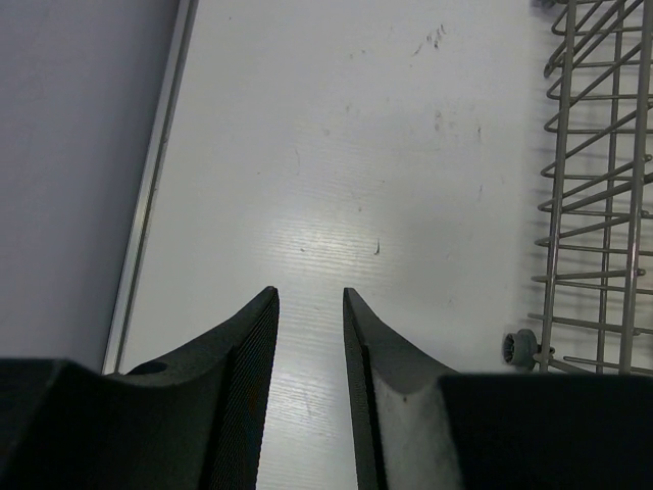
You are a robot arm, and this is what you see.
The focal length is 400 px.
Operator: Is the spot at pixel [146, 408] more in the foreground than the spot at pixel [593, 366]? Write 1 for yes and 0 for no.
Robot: 1
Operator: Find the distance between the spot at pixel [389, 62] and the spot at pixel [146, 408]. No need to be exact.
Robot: About 41 cm.
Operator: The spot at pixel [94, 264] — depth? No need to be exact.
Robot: About 38 cm.
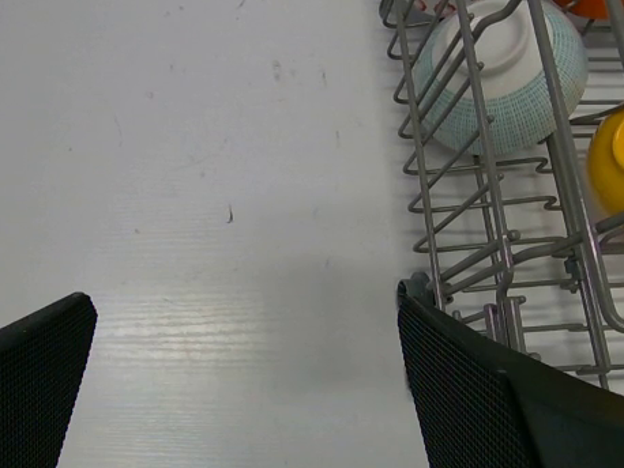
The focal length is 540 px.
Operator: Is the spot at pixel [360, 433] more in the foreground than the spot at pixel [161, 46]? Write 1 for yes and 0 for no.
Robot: 1
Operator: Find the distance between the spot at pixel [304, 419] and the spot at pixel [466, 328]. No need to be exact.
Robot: About 26 cm.
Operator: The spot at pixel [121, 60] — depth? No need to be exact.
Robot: About 43 cm.
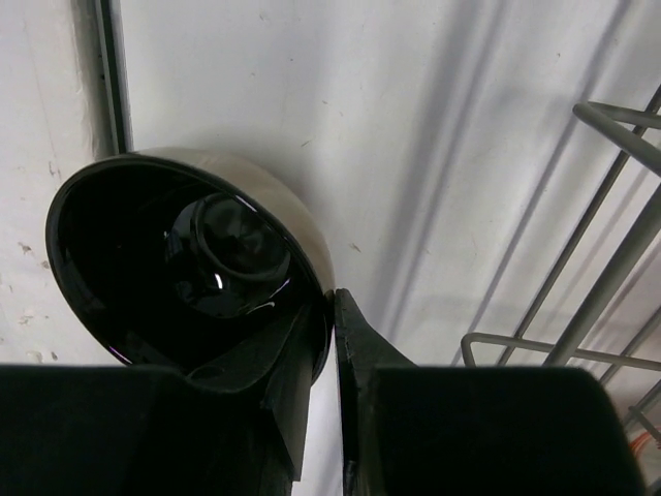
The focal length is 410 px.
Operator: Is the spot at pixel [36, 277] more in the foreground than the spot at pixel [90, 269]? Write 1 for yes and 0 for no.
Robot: 0
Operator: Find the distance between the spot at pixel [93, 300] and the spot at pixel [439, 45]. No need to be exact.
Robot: About 17 cm.
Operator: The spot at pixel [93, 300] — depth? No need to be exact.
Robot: About 16 cm.
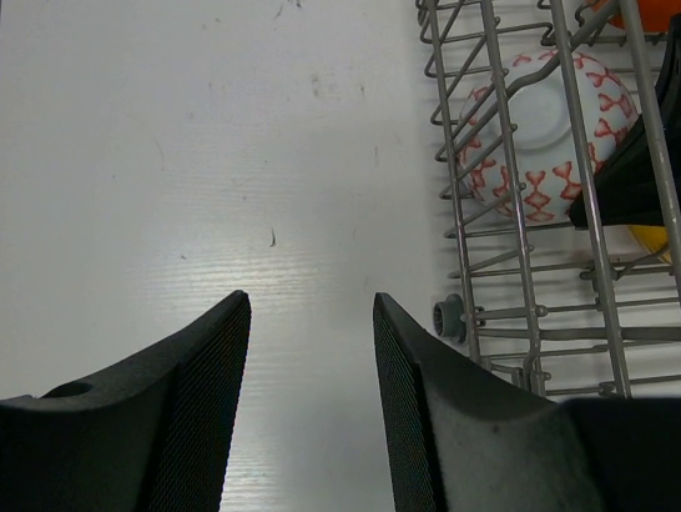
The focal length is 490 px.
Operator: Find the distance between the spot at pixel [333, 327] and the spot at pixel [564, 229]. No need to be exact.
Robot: About 20 cm.
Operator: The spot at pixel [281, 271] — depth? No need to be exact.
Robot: About 38 cm.
